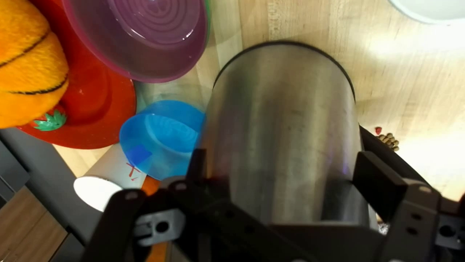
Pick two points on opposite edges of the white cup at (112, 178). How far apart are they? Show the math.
Real span ≈ 7.3 cm
Endpoints: (86, 202), (129, 164)
Span in the image = √((129 − 86)² + (202 − 164)²) = 57 px
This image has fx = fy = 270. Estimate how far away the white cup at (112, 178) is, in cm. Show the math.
Distance = focal length × real span ÷ span in the image = 270 × 7.3 ÷ 57 = 34.6 cm
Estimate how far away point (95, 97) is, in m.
0.339
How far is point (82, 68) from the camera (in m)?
0.311
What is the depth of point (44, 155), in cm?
226.6
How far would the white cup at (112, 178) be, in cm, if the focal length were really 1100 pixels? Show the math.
Distance = focal length × real span ÷ span in the image = 1100 × 7.3 ÷ 57 = 140.9 cm
